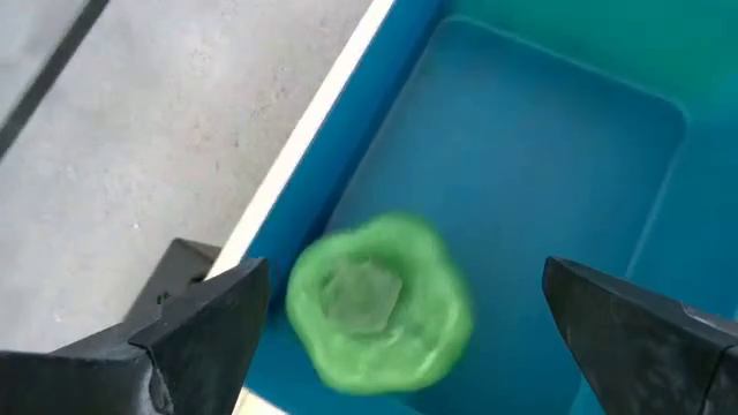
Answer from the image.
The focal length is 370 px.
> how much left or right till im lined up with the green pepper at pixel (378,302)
left: 8 mm
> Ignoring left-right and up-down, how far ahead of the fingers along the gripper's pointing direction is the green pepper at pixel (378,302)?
~21 mm
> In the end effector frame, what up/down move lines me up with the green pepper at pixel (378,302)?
down: 23 mm
